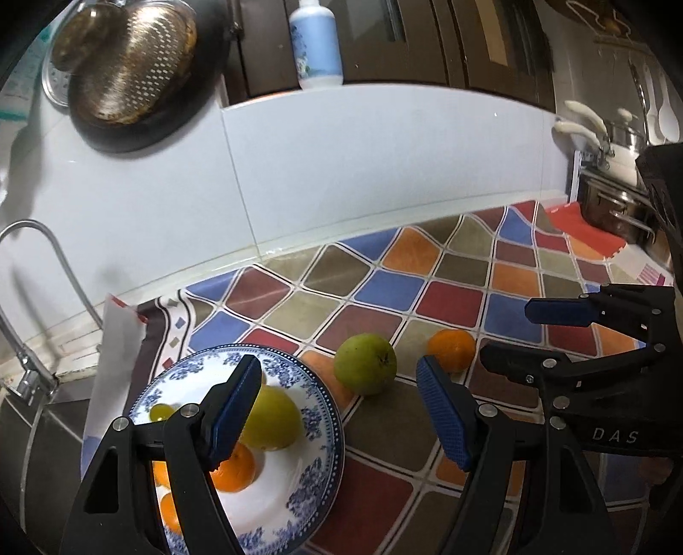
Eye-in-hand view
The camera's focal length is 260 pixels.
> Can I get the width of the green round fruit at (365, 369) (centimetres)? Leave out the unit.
5
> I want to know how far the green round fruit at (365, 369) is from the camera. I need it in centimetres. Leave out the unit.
18
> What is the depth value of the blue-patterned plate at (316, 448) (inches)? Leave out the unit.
6
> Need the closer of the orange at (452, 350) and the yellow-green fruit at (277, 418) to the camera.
yellow-green fruit
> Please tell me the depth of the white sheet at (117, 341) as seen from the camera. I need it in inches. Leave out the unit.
9
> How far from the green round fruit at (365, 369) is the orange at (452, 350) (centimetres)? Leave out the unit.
7
